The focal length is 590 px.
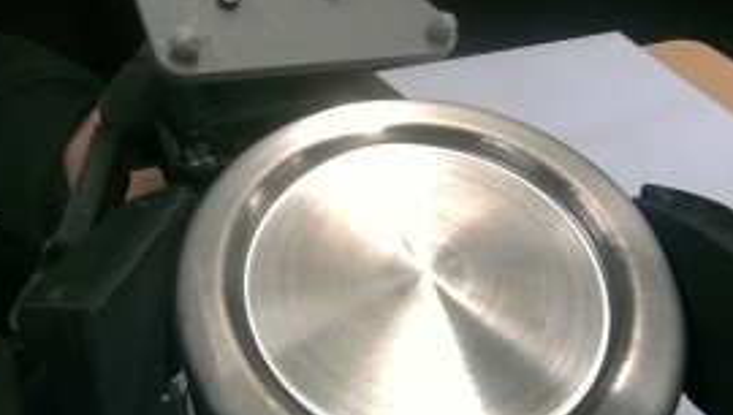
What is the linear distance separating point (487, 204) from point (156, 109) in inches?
3.92

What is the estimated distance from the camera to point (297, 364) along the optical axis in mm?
70

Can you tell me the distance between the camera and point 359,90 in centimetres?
13.7

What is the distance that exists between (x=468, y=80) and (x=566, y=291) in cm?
46.5

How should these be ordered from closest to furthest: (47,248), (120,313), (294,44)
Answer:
(120,313) < (294,44) < (47,248)

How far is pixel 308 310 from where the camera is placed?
0.240ft

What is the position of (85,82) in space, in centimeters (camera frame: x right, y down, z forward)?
(-12.4, -5.5, 25.6)

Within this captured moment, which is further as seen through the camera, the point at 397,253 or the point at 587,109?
the point at 587,109

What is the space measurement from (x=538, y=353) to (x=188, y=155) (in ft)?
0.341

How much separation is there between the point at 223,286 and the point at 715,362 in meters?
0.063

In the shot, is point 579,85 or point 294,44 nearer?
point 294,44

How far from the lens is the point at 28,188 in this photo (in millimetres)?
229

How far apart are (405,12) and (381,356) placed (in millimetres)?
73

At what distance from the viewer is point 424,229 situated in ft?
0.260

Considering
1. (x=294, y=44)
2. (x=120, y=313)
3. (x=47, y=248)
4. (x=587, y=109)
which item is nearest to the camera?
(x=120, y=313)

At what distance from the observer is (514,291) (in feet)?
0.247

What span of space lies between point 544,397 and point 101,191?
4.47 inches

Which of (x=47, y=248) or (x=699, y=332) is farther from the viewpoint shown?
(x=47, y=248)

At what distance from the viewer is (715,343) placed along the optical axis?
0.248ft

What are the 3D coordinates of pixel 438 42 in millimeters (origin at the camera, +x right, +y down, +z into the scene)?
(15, -33, 118)

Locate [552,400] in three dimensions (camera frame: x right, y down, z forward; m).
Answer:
(0.021, 0.022, 0.068)

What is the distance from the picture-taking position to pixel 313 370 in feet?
0.227

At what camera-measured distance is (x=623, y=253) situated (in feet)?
0.254
